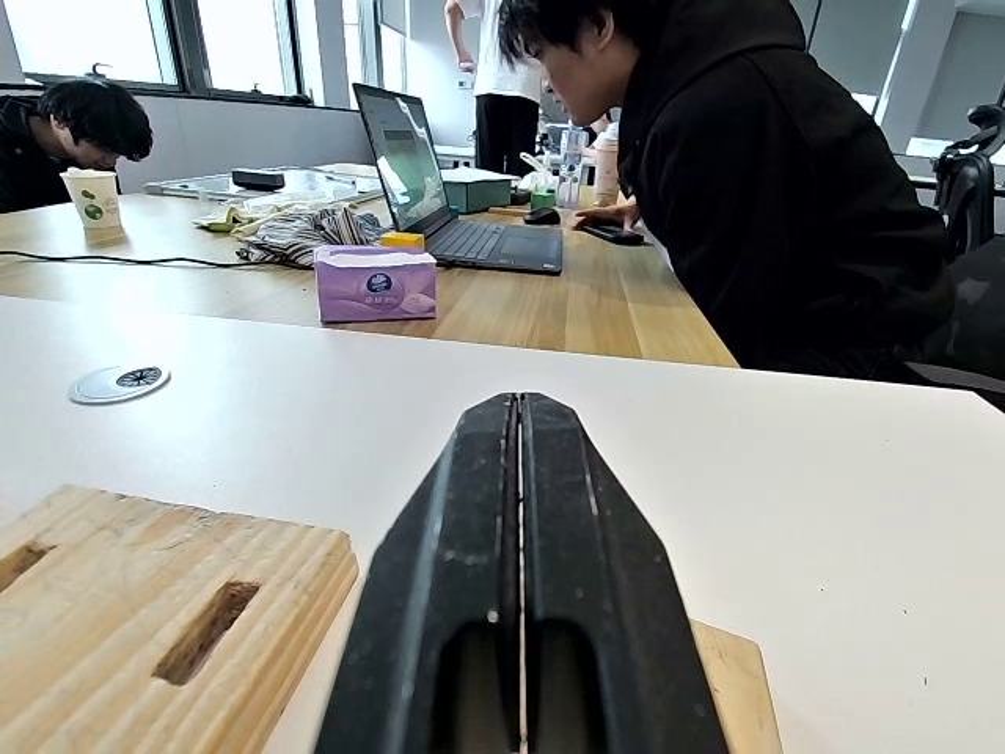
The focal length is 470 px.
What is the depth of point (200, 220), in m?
0.891
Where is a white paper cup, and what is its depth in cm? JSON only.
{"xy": [91, 189], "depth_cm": 79.6}
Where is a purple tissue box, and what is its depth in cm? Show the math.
Position in the image: (368, 283)
Edge pixels: (317, 283), (434, 283)
Apparent span = 434 - 317 = 117 px
True span ≈ 11.9 cm
Depth = focal length * true span / apparent span = 470 * 11.9 / 117 = 47.8 cm
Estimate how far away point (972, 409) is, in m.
0.396
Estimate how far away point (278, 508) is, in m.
0.250
